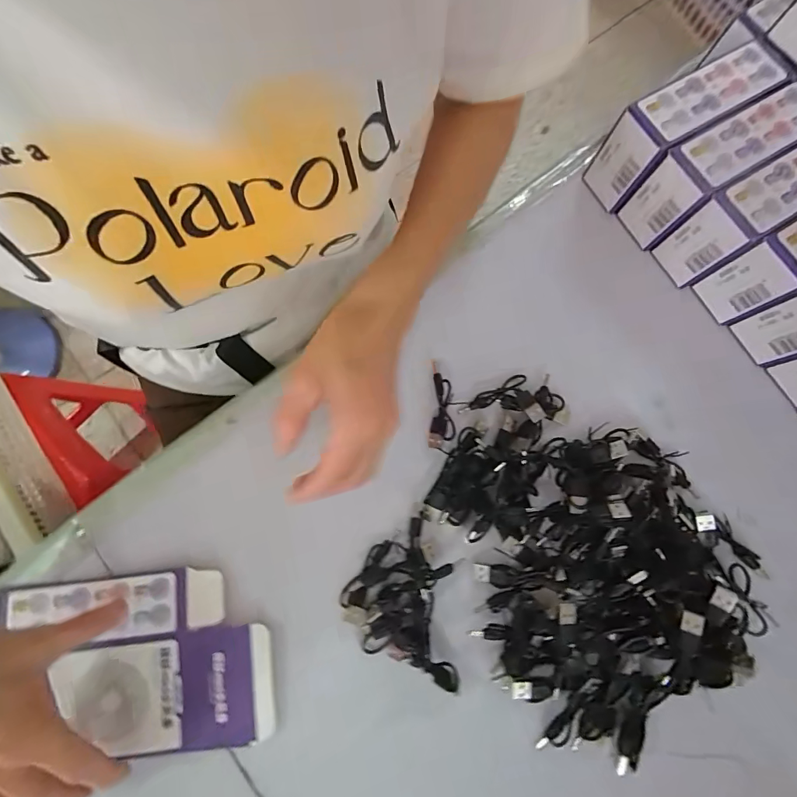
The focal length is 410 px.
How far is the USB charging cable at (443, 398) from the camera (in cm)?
34.0
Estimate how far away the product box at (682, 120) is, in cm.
35.3
